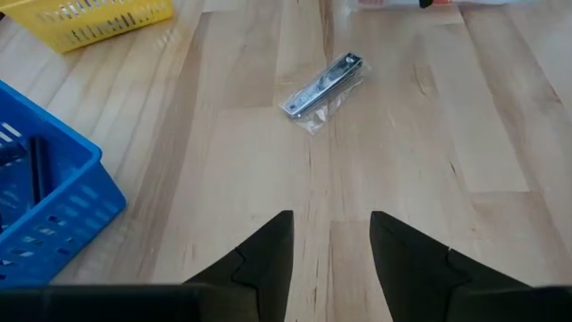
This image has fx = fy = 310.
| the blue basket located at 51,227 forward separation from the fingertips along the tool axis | 4.9 centimeters |
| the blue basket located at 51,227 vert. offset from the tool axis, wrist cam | 2.9 centimeters down |
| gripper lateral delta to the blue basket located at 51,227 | 15.0 centimeters left |
